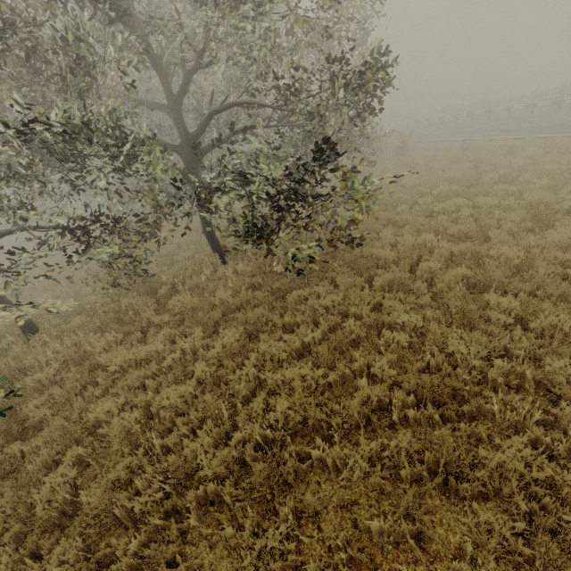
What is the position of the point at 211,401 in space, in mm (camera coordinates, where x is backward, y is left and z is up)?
(-4711, 1215, -1921)

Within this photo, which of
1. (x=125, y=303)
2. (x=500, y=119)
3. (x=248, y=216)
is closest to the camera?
(x=248, y=216)

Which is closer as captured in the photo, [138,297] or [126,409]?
[126,409]

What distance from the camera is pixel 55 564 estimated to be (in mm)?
3346

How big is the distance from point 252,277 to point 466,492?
723cm

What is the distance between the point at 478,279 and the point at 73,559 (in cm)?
787

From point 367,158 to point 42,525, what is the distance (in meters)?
16.8

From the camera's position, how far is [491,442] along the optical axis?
3645 millimetres

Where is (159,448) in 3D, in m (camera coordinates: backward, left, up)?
(-4.39, 1.94, -2.50)

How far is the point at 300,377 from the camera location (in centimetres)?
465

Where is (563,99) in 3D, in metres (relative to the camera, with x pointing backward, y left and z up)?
(-20.56, -20.02, 13.40)

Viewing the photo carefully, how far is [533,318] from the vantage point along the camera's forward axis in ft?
15.0

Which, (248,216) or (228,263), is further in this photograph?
(228,263)

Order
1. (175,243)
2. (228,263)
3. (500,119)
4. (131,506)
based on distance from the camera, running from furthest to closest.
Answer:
(500,119)
(175,243)
(228,263)
(131,506)

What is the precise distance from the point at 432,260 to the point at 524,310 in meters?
2.18

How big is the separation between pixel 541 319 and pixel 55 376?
9802mm

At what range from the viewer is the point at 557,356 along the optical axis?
174 inches

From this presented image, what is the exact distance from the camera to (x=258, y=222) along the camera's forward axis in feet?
23.8

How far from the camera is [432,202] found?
11.0m

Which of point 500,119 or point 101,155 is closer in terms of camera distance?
point 101,155

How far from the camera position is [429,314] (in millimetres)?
5492

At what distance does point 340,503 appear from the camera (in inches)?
136
